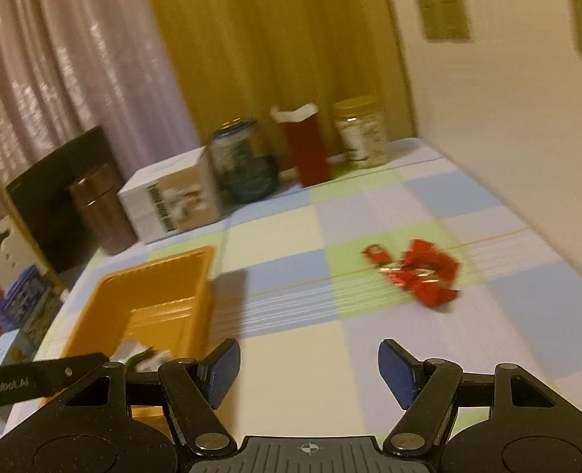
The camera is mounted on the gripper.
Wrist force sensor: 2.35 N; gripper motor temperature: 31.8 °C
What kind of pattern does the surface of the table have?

It has a checked pattern of pale blue, green and white blocks.

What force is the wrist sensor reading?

The wrist force sensor reads 2.35 N.

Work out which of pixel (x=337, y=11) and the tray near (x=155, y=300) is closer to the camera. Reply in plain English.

Of the two, pixel (x=337, y=11) and the tray near (x=155, y=300), the one nearest the camera is the tray near (x=155, y=300).

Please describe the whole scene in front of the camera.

A table covered in pale checks has a yellow open bin on the left and a few small red items on the right. A white carton, some jars and a dark red box stand towards the back, in front of curtains and next to a pale wall. Black gripper fingers reach in from the bottom of the view.

